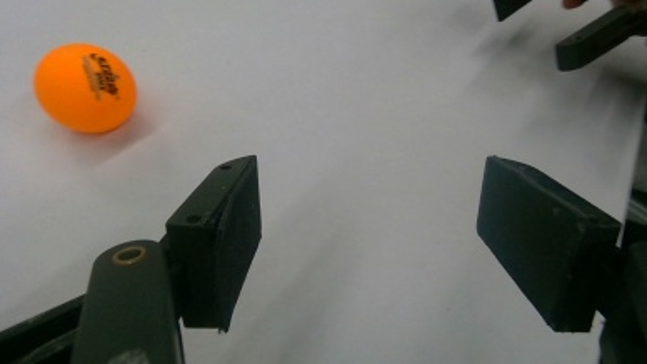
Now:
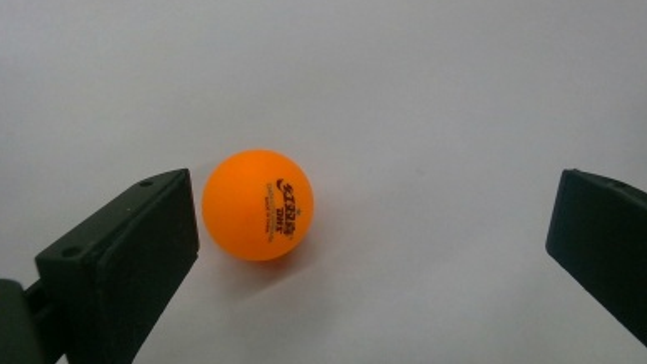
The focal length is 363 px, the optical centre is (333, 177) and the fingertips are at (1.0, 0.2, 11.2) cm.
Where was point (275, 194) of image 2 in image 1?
[92, 62]
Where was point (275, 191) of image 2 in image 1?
[91, 60]
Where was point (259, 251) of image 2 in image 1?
[93, 123]
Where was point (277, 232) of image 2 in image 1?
[102, 91]
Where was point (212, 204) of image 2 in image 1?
[41, 85]
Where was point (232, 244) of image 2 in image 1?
[66, 118]
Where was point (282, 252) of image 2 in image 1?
[116, 124]
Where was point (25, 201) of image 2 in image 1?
out of view
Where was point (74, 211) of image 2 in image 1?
out of view
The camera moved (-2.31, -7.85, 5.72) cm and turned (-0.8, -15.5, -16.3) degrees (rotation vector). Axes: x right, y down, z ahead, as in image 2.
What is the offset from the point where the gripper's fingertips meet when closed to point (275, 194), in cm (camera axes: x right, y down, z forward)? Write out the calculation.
Match in image 1: (92, 62)
Lens distortion: small
Corrected for the turn = (92, 62) rotated by (0.8, 15.5, 16.3) degrees = (249, 26)
Shift in y = 26 − 194 = -168 px
Pixels from centre = 26 − 177 = -151 px
Depth = (focal length × move down − pixels from centre × move ahead) ÷ shift = (363 × (-7.85) − (-151) × 5.72) ÷ (-168) = (-2849.55 − (-863.72)) ÷ (-168) = -1985.83 ÷ (-168) = 11.8 cm
Right of the camera = (x − centre x) × depth ÷ focal length = (275 − 333) × 11.8 ÷ 363 = -1.9 cm
Down from the camera = (y − centre y) × depth ÷ focal length = (194 − 177) × 11.8 ÷ 363 = 0.6 cm
Offset = (right, down, depth) − fingertips = (-1.9, 0.6, 11.8) − (1.0, 0.2, 11.2) = (-2.9, 0.4, 0.6) cm
Would closing now pinch that exact spot? maybe
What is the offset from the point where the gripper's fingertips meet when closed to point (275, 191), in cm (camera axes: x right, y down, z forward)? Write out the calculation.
Match in image 1: (91, 60)
Lens distortion: small
Corrected for the turn = (91, 60) rotated by (0.8, 15.5, 16.3) degrees = (248, 25)
Shift in y = 25 − 191 = -166 px
Pixels from centre = 25 − 177 = -152 px
Depth = (focal length × move down − pixels from centre × move ahead) ÷ shift = (363 × (-7.85) − (-152) × 5.72) ÷ (-166) = (-2849.55 − (-869.44)) ÷ (-166) = -1980.11 ÷ (-166) = 11.9 cm
Right of the camera = (x − centre x) × depth ÷ focal length = (275 − 333) × 11.9 ÷ 363 = -1.9 cm
Down from the camera = (y − centre y) × depth ÷ focal length = (191 − 177) × 11.9 ÷ 363 = 0.5 cm
Offset = (right, down, depth) − fingertips = (-1.9, 0.5, 11.9) − (1.0, 0.2, 11.2) = (-2.9, 0.3, 0.7) cm
Would closing now pinch that exact spot? maybe
